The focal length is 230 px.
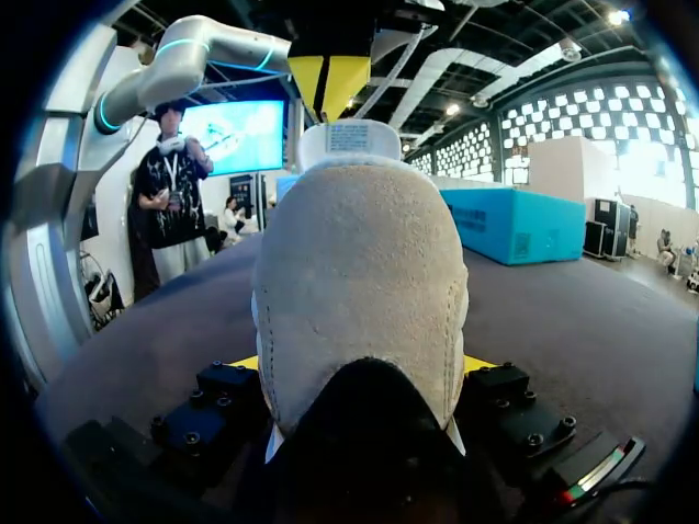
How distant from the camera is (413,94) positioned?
4.81 metres

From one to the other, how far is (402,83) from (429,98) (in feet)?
3.41

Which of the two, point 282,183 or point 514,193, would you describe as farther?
point 282,183

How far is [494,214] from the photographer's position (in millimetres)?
375

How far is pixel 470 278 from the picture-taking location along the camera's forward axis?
30.5 centimetres

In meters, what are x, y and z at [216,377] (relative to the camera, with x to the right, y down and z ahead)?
(-0.050, 0.042, 0.068)

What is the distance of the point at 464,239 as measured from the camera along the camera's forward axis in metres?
0.50

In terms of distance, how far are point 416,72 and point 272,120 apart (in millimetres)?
4582

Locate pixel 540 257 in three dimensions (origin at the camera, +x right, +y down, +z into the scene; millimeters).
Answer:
(383, -13, 349)

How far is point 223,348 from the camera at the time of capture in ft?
0.56

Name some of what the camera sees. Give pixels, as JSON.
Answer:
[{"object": "tongue", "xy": [349, 140]}]

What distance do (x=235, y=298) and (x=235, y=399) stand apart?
241mm

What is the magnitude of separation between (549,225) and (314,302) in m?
0.50

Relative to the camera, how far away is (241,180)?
422.5 cm

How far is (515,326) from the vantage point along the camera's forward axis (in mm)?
174

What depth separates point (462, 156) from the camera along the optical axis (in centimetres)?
612.9

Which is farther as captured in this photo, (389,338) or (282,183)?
(282,183)

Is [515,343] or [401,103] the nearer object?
[515,343]
